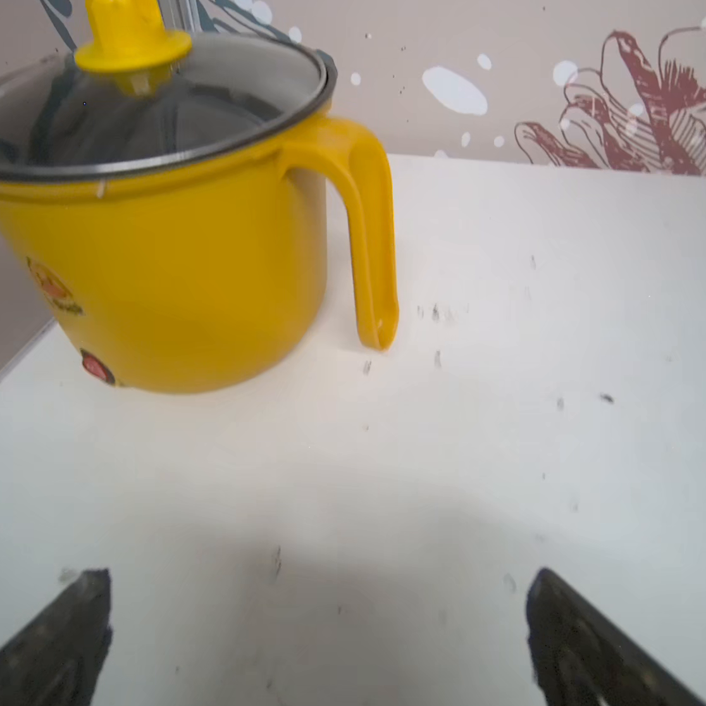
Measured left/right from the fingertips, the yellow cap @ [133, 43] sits 0.07 m left.
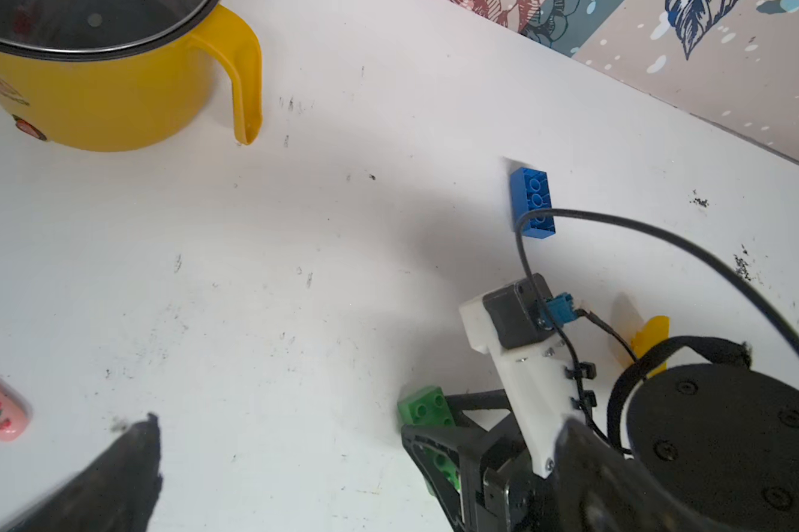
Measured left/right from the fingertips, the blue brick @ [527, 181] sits 0.18 m right.
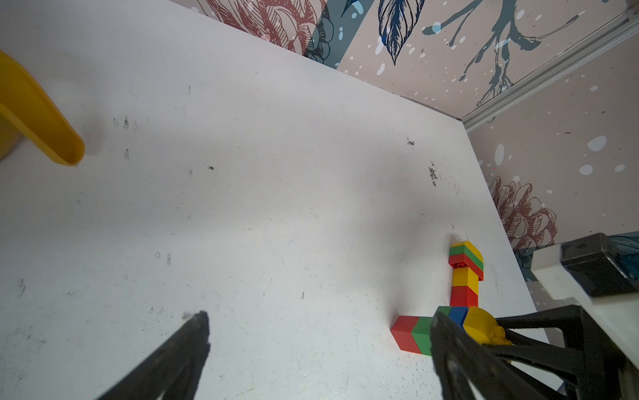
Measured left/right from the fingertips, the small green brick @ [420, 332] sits 0.13 m right.
